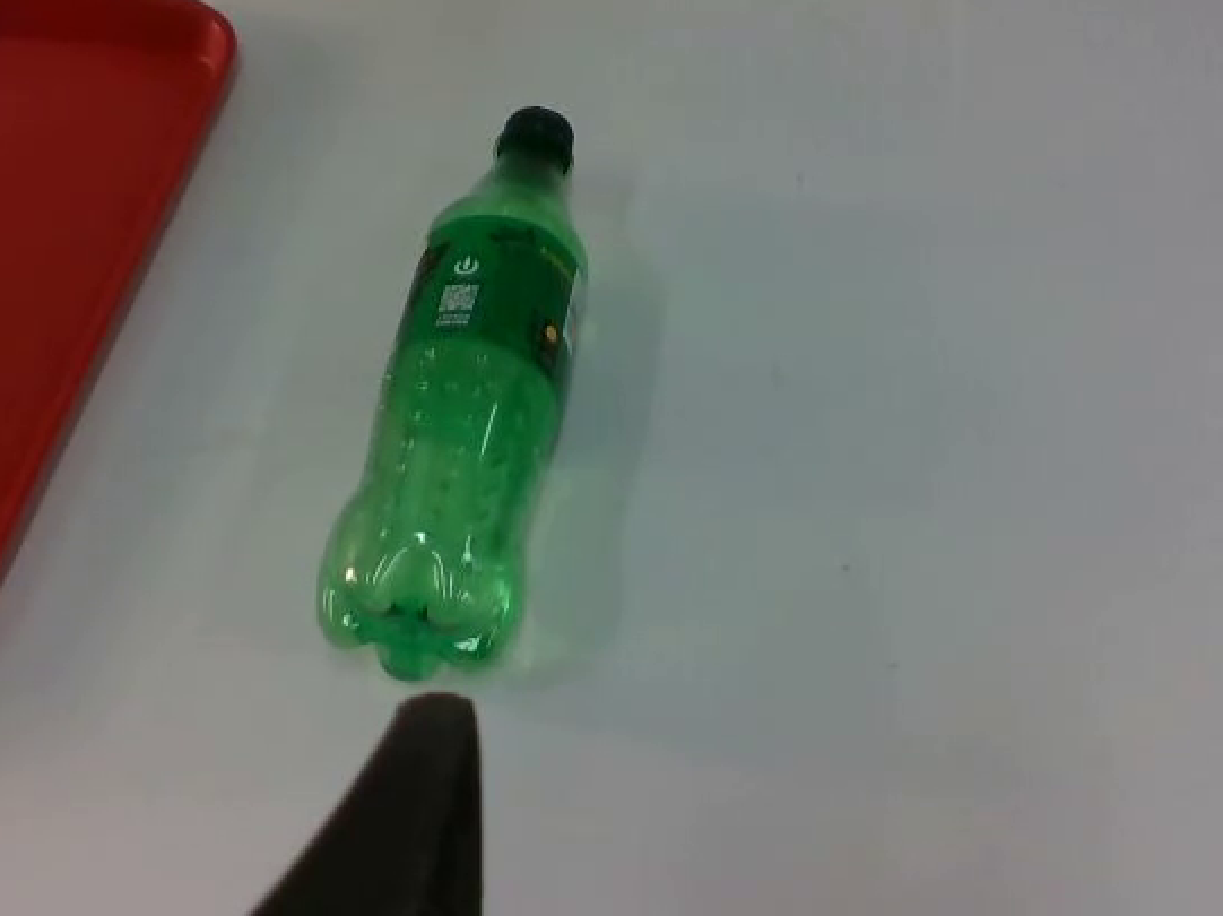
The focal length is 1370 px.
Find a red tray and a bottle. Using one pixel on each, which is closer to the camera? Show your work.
Red tray: pixel (21, 100), depth ≈ 62.7 cm
Bottle: pixel (421, 575), depth ≈ 40.9 cm
Compare the depths: 40.9 < 62.7
Closer to the camera: bottle
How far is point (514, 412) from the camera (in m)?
0.444
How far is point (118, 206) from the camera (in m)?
0.580
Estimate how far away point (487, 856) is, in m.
0.399
